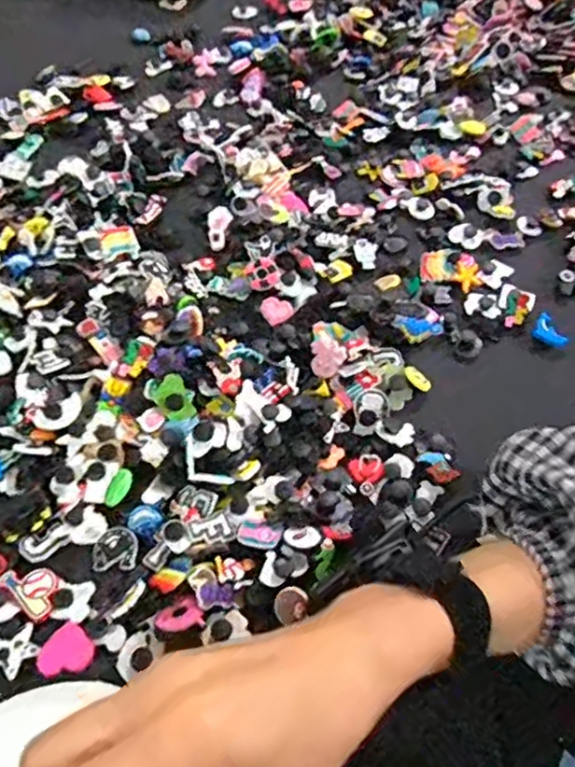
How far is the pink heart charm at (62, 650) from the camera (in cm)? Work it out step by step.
Edges: (43, 677), (87, 633)
Real size ~ 3.3 cm
Size in the image = sqrt((87 - 43)**2 + (677 - 633)**2) = 62 px
Focal length ~ 610 px
Depth = focal length * real size / size in the image = 610 * 3.3 / 62 = 32.5 cm
